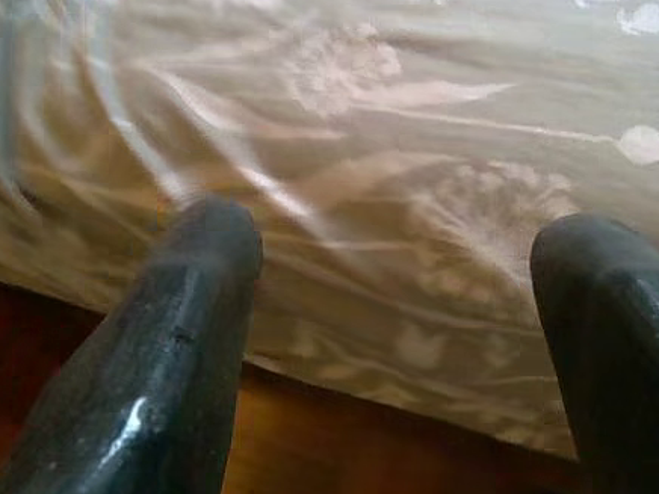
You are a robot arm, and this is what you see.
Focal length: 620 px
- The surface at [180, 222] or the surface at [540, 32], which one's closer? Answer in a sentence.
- The surface at [180, 222] is nearer.
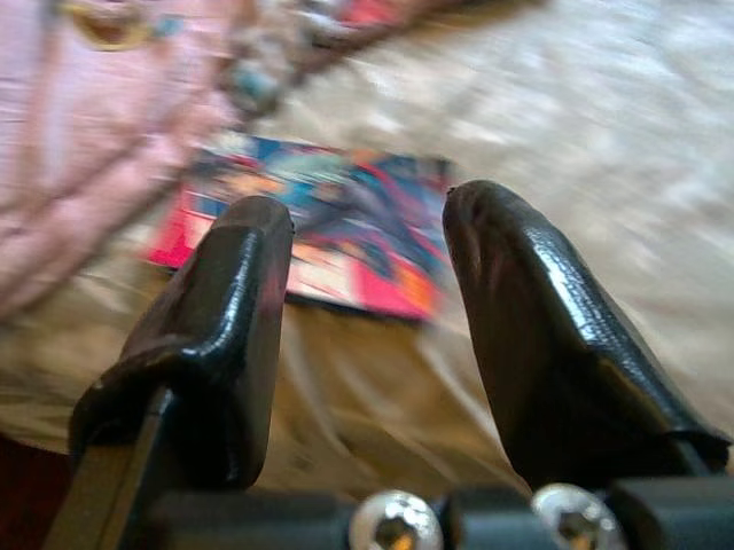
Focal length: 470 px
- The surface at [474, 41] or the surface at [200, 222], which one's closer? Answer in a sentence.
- The surface at [200, 222] is nearer.
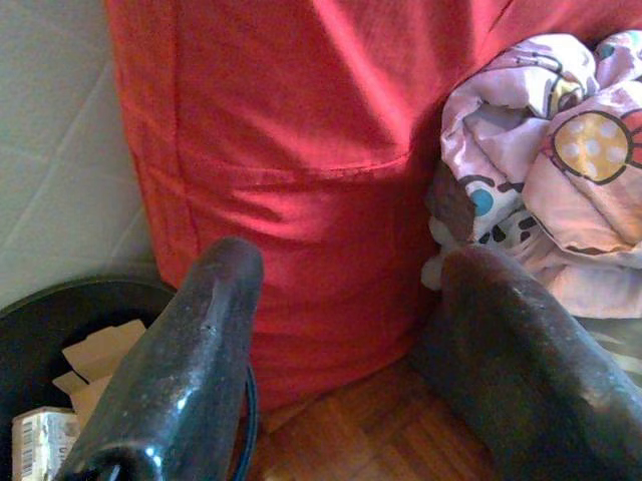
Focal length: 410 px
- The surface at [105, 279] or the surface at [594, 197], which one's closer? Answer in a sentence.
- The surface at [594, 197] is nearer.
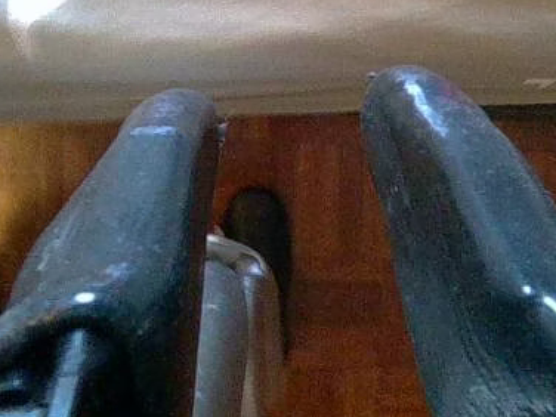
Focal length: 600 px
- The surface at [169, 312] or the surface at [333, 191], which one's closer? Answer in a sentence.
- The surface at [169, 312] is nearer.
